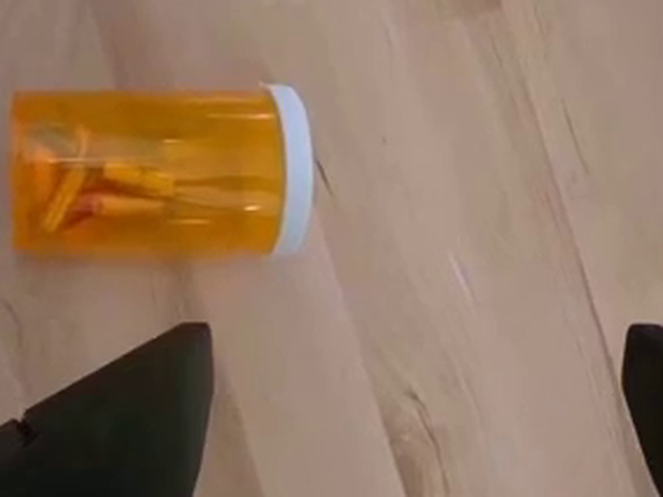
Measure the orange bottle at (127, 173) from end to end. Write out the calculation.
Real size ≈ 7.1 cm
Endpoints: (9, 177), (315, 168)
Apparent size = √((315 - 9)² + (177 - 168)²) = 306 px
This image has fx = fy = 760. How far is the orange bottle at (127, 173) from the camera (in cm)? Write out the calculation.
Depth = focal length × real size / apparent size = 760 × 7.1 / 306 = 17.6 cm
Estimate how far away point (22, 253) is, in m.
0.19
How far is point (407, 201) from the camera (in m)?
0.24
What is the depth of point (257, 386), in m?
0.21
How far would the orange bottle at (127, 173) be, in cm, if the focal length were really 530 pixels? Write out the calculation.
Depth = focal length × real size / apparent size = 530 × 7.1 / 306 = 12.3 cm
